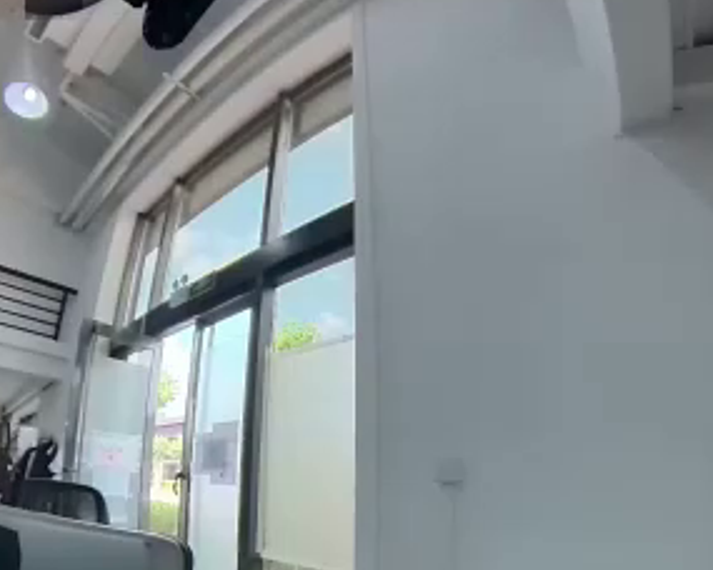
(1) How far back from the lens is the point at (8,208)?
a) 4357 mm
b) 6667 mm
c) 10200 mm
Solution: a) 4357 mm
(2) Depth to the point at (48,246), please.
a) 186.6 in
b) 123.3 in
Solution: a) 186.6 in
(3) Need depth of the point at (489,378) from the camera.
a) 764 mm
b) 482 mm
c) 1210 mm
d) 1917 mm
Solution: c) 1210 mm
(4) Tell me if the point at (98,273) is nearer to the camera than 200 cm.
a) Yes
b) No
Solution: b) No
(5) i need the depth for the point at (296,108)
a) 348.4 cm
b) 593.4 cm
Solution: a) 348.4 cm
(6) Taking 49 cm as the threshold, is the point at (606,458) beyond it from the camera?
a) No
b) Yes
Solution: b) Yes
